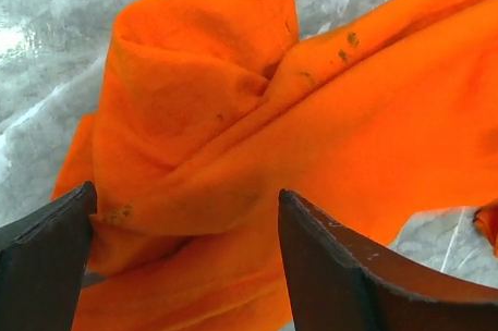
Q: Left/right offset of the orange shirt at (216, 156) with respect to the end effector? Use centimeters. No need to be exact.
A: 1 centimeter right.
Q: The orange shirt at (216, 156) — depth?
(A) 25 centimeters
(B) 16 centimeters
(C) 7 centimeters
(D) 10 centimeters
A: B
